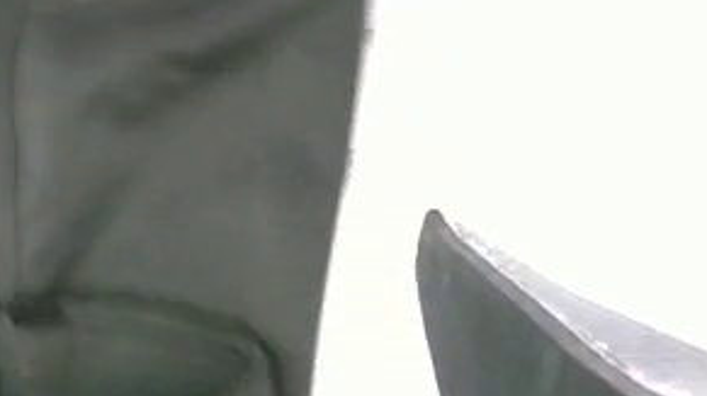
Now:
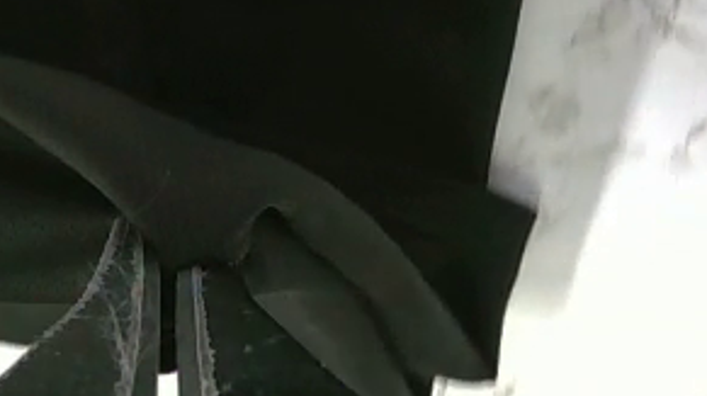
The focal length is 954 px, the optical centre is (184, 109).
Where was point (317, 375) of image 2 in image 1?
on the gripper
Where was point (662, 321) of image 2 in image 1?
out of view
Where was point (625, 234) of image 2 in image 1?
out of view
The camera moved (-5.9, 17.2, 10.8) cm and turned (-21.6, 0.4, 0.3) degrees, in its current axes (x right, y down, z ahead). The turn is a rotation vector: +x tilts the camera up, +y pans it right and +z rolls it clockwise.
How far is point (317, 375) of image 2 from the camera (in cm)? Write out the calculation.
In image 1: it moves with the camera, so can't triangulate
Depth by eye ~ 8.6 cm
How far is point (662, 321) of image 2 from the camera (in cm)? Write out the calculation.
In image 1: out of view, so can't triangulate
Depth by eye ~ 24.1 cm
